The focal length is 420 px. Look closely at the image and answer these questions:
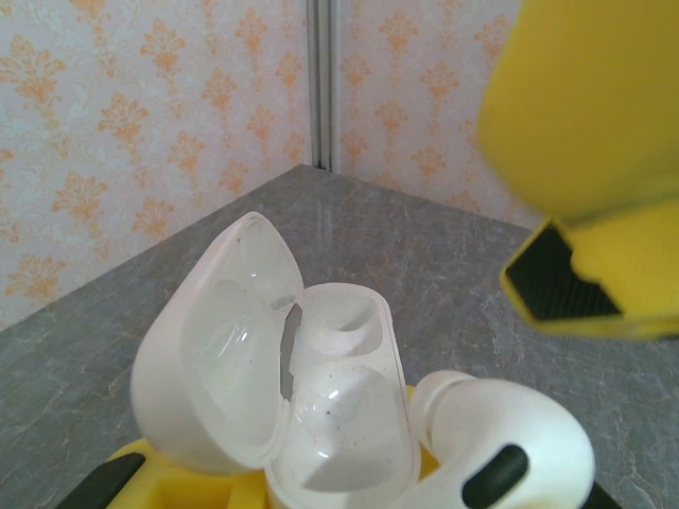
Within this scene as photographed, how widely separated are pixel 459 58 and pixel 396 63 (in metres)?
0.097

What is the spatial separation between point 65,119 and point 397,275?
0.381 metres

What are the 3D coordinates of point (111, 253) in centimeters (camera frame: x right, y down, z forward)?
(-26.4, -0.2, 49.1)

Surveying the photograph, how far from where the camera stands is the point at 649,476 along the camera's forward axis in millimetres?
299

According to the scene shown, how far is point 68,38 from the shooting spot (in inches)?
15.13

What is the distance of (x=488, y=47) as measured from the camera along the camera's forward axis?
1.785ft

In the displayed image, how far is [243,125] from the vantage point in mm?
604

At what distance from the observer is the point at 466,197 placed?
668 mm

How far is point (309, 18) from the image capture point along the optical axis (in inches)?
24.97

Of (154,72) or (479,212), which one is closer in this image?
(154,72)

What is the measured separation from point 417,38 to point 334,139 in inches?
8.65

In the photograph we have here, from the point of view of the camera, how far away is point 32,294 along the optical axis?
1.410 ft

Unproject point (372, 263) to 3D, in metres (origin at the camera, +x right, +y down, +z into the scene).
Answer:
(0.047, 0.010, 0.506)

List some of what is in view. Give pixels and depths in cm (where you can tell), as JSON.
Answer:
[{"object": "metal corner post", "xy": [319, 85], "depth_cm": 68.5}, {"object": "white charging case", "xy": [340, 414]}, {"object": "white earbud", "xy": [499, 451]}]

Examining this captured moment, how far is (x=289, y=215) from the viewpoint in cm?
59.7

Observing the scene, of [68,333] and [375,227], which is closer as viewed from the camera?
[68,333]

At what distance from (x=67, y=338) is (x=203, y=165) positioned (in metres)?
0.272
